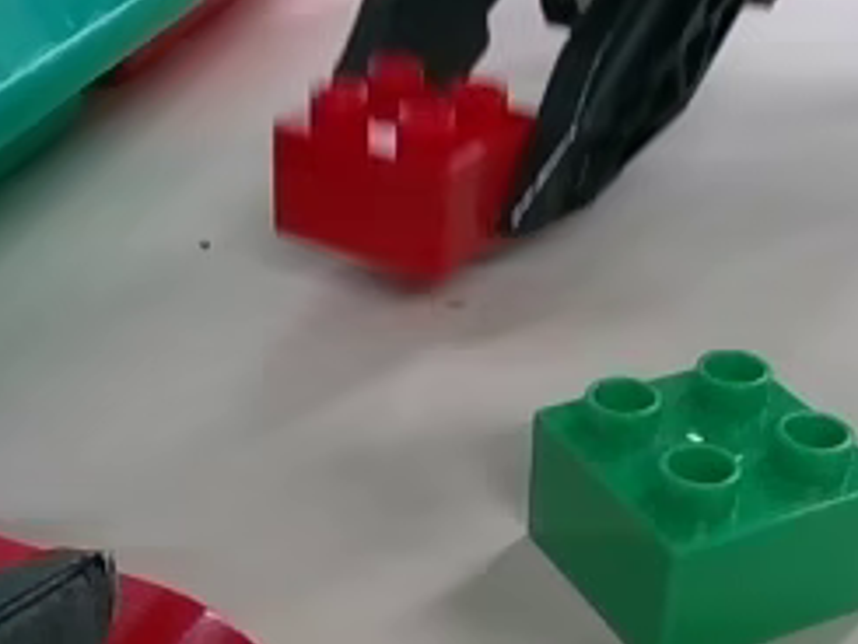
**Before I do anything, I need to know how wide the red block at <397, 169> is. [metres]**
It's about 0.039m across.

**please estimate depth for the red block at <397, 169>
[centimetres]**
Its depth is about 22.1cm.

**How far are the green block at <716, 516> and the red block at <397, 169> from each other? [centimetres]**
The distance is about 9.7cm.

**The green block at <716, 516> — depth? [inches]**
I'd say 6.0in.

